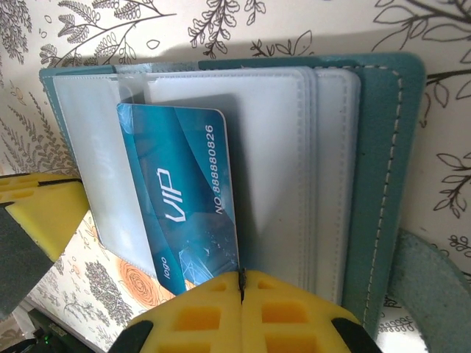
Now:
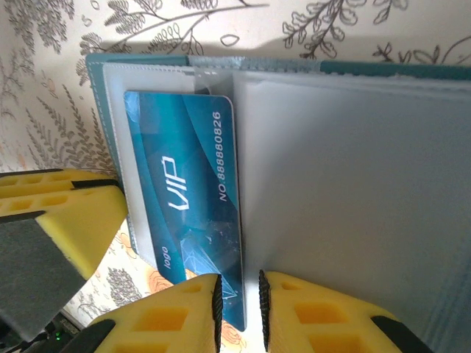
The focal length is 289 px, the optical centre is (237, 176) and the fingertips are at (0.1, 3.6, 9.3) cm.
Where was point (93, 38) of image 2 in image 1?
[49, 48]
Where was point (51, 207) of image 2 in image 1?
[19, 199]
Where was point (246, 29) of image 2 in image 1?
[163, 34]
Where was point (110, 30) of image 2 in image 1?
[63, 40]
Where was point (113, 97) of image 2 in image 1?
[64, 105]
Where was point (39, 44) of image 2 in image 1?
[5, 56]
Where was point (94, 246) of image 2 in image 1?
[60, 234]
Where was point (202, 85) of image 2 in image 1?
[124, 87]
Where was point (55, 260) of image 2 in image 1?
[24, 244]
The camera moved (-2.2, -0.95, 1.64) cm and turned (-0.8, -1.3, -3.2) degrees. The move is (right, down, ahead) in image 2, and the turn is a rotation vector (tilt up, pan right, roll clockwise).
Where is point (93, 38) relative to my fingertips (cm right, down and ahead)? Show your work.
Same point in image 1: (49, 48)
Lens distortion: small
Without the rotation = (49, 48) rotated by (0.8, 1.3, 3.2) degrees = (64, 35)
Shift in x = 64 - 93 = -29 px
Pixels from centre = 64 - 237 = -173 px
Depth = (focal length * move right - pixels from centre * move ahead) / shift = (289 * (-2.2) - (-173) * 1.64) / (-29) = (-635.8 - (-283.72)) / (-29) = -352.08 / (-29) = 12.1 cm
Right of the camera: about -6.2 cm
Down from the camera: about -5.9 cm
From the fingertips = (right, down, depth) - fingertips = (-6.2, -5.9, 12.1) - (0.1, 3.6, 9.3) = (-6.3, -9.5, 2.8) cm
Would closing now pinch that exact spot? no
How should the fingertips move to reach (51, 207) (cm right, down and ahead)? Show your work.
Same point in image 1: (19, 199)
Lens distortion: small
Without the rotation = (19, 199) rotated by (0.8, 1.3, 3.2) degrees = (28, 183)
Shift in y = 183 - 207 = -24 px
Pixels from centre = 183 - 176 = 7 px
Depth = (focal length * move down - pixels from centre * move ahead) / shift = (289 * (-0.95) - 7 * 1.64) / (-24) = (-274.55 - 11.48) / (-24) = -286.03 / (-24) = 11.9 cm
Right of the camera = (x - centre x) * depth / focal length = (51 - 237) * 11.9 / 289 = -7.7 cm
Down from the camera = (y - centre y) * depth / focal length = (207 - 176) * 11.9 / 289 = 1.3 cm
From the fingertips = (right, down, depth) - fingertips = (-7.7, 1.3, 11.9) - (0.1, 3.6, 9.3) = (-7.8, -2.3, 2.6) cm
Would closing now pinch that exact spot? no
